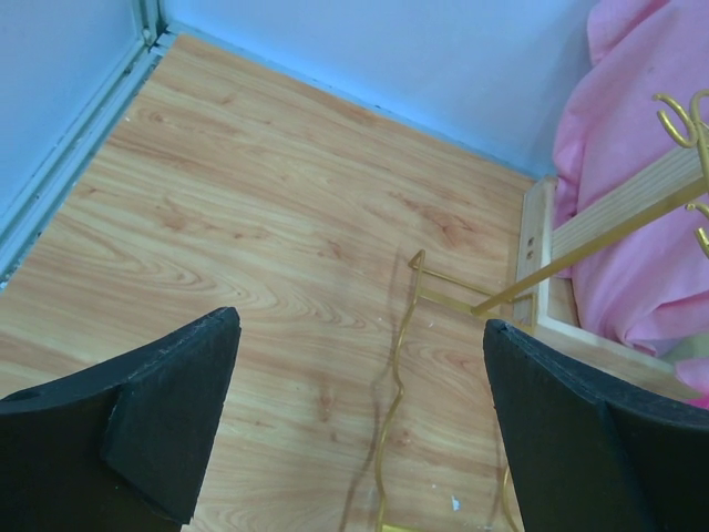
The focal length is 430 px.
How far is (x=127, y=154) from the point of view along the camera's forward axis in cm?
48.8

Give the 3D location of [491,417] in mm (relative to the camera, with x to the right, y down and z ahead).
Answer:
(148, 168, 492)

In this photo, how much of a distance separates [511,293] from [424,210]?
0.646 feet

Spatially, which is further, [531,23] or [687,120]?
[531,23]

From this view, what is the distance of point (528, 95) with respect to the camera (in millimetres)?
585

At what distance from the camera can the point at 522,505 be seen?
0.113 metres

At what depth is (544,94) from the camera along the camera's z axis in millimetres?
578

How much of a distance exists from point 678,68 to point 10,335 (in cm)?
67.1

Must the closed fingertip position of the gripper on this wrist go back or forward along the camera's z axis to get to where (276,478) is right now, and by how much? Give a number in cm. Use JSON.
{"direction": "forward", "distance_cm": 25.2}

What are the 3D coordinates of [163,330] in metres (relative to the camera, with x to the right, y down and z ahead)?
(-0.195, 0.060, 0.424)

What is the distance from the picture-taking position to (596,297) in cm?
52.9

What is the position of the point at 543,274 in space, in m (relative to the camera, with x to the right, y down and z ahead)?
(0.165, 0.004, 0.391)

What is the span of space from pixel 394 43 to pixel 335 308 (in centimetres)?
35.5

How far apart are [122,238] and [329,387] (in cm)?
26.6

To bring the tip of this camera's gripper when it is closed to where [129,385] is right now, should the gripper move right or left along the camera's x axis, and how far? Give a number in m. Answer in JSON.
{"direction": "left", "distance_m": 0.044}

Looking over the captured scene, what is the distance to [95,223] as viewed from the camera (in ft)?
1.462

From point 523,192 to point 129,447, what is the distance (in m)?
0.663

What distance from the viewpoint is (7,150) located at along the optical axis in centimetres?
43.3

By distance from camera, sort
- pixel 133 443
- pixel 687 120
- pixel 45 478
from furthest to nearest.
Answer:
pixel 687 120
pixel 133 443
pixel 45 478

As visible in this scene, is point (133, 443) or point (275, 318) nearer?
point (133, 443)

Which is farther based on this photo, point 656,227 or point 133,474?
point 656,227

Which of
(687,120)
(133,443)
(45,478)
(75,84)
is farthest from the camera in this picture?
(75,84)

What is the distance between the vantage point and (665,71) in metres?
0.423

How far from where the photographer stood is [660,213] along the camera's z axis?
29.0 centimetres

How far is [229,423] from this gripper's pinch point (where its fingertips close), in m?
0.313

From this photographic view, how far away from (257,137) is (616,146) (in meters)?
0.430

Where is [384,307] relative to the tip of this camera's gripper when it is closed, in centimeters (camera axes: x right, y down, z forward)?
(2.8, 2.5, 35.9)
